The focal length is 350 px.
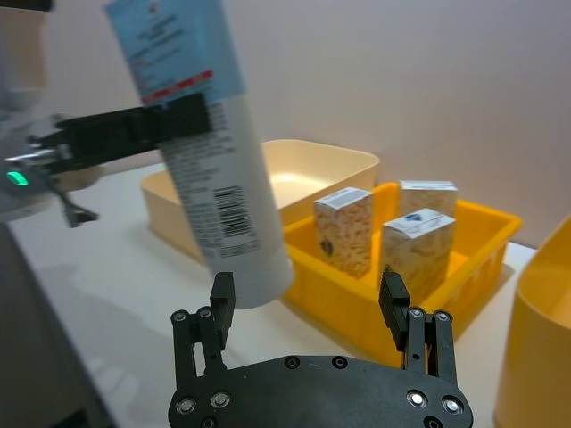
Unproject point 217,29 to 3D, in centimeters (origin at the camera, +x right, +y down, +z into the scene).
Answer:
(-3.1, -8.3, 15.7)

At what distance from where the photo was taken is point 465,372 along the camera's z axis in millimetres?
298

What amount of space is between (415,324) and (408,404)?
0.040 meters

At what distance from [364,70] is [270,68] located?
0.768 feet

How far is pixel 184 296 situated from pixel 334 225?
18.7cm

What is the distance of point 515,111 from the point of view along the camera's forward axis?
44.0 centimetres

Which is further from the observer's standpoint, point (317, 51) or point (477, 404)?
point (317, 51)

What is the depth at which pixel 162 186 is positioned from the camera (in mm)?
556

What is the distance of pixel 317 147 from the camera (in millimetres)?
686

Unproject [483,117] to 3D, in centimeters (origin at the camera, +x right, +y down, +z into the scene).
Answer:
(26.4, -13.0, 46.8)

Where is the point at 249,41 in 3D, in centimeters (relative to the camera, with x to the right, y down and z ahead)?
(-8.1, -37.2, 75.1)

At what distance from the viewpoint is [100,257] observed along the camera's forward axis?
47.1 centimetres

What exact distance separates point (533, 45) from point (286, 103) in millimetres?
435

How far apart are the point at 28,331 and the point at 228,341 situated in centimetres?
73.1

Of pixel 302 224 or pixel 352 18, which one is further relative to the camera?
pixel 352 18

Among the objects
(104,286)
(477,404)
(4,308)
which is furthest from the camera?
(4,308)

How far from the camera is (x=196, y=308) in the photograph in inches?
14.87

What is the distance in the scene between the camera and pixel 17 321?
779 millimetres

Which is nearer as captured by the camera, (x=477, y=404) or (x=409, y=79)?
(x=477, y=404)

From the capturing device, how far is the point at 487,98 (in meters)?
0.457

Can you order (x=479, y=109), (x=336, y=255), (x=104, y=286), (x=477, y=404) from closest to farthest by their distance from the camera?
(x=477, y=404), (x=336, y=255), (x=104, y=286), (x=479, y=109)

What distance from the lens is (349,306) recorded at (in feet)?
1.000

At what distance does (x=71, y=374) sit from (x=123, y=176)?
0.560m
